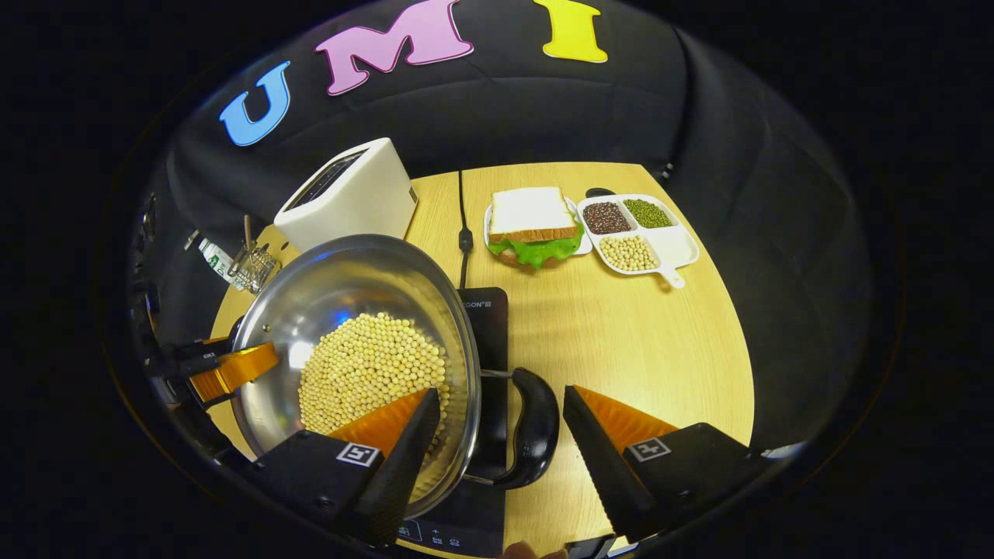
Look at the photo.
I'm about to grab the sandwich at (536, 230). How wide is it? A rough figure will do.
11 cm
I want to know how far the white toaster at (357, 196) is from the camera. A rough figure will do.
25 cm
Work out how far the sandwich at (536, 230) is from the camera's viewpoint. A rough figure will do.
27 cm
